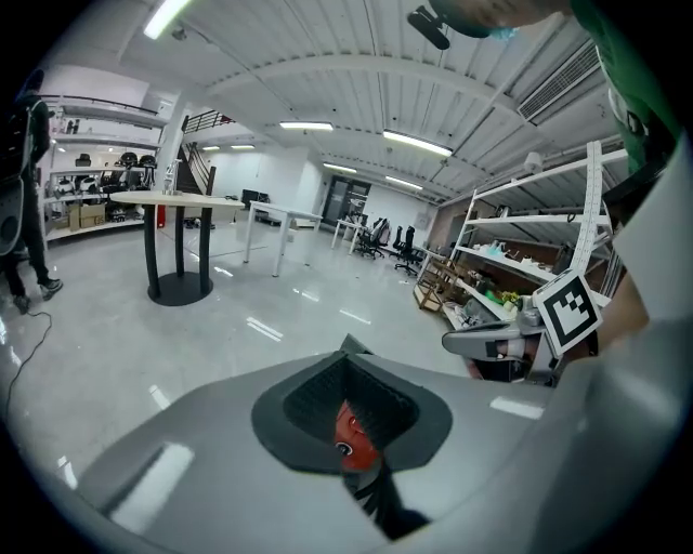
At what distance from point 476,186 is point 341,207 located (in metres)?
4.16

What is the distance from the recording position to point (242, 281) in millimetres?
1482

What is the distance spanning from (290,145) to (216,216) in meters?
3.01

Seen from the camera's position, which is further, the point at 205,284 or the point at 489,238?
the point at 489,238

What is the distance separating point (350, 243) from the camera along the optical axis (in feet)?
17.30

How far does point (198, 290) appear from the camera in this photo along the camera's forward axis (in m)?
1.10

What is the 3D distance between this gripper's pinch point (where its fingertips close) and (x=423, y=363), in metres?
1.43

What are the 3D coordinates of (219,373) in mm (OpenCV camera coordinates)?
(-652, 504, 635)

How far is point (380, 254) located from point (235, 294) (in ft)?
15.54

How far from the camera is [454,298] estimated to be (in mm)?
2225

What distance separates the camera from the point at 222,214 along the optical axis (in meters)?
3.99

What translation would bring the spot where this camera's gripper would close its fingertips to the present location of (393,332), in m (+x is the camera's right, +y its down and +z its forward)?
(0.440, 0.506, 1.402)

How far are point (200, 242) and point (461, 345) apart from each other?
150.5 cm

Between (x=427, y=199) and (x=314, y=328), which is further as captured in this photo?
(x=427, y=199)

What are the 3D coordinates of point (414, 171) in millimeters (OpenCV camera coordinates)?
(2029, -3163, 4302)

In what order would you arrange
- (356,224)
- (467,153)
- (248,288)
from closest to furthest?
(248,288) < (467,153) < (356,224)

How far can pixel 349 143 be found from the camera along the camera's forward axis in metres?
3.70

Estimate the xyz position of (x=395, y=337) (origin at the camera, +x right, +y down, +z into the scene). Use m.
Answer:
(0.452, 0.579, 1.447)

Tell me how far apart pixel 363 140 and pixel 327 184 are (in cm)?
226.9

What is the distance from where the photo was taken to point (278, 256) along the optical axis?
1.71 meters

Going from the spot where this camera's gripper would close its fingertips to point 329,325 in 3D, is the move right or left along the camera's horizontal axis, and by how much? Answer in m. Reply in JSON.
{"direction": "left", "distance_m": 0.156}

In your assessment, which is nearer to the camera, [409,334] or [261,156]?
[409,334]

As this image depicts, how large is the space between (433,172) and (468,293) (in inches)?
142.65

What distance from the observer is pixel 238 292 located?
130.4 centimetres

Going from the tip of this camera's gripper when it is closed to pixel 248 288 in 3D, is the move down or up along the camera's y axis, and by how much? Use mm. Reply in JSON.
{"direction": "down", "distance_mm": 72}

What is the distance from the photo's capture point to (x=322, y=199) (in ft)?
17.74

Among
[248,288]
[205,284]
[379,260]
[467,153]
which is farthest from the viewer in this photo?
[379,260]
